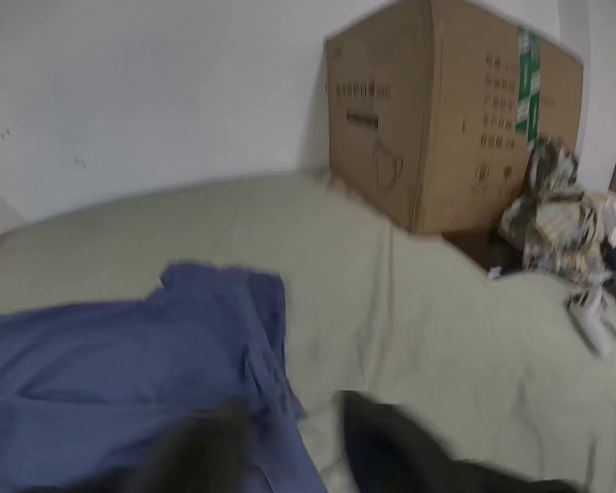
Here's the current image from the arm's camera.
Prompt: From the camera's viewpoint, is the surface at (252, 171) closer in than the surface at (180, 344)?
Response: No.

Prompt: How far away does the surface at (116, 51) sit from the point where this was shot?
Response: 27.1 inches.

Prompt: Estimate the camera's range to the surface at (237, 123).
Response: 36.7 inches.

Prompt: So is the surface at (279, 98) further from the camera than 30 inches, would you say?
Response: Yes.

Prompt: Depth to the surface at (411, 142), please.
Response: 20.6 inches.

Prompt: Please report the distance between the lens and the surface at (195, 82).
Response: 32.5 inches.

